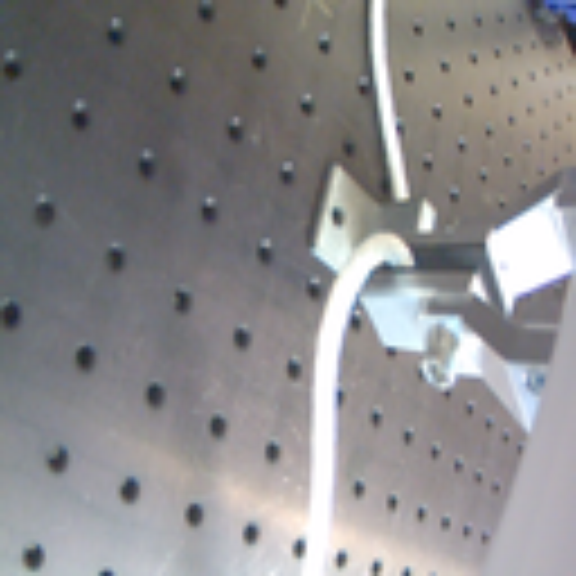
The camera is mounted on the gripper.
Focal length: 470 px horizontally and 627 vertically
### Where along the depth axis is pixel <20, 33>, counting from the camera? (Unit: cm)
12.1cm

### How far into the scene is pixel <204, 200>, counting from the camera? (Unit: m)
0.156m

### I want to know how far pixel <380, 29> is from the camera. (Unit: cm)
20.3cm

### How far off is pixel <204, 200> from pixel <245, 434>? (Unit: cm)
6.3cm

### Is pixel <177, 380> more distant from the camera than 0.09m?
Yes

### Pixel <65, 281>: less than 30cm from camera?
Yes

